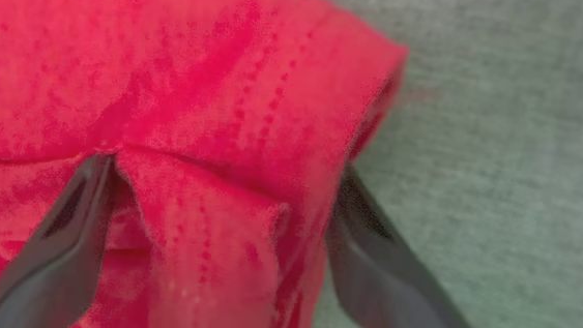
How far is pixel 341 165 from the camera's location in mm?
87

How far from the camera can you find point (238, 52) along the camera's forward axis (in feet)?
0.284

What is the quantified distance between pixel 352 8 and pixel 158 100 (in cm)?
3.9

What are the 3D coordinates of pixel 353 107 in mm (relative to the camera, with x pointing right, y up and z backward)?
(10, 9, -83)

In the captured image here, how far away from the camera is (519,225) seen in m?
0.099

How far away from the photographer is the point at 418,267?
8.2cm

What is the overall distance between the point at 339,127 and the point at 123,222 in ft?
0.154

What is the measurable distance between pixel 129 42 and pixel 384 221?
55 mm

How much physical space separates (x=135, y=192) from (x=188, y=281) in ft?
0.064

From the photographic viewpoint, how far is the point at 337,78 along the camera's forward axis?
8.3 centimetres

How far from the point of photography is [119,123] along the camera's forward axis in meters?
0.095

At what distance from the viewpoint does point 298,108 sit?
0.277ft

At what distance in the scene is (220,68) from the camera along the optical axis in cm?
8.8

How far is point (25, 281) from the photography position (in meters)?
0.069

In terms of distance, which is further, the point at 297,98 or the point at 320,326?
the point at 320,326

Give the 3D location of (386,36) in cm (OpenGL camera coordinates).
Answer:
(1.7, 2.3, -9.3)

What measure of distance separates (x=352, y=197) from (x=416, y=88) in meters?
0.023

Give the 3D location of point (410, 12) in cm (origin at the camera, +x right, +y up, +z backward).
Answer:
(2.0, 2.7, -9.2)

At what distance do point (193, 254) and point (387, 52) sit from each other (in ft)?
0.157

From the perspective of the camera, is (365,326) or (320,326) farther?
(320,326)
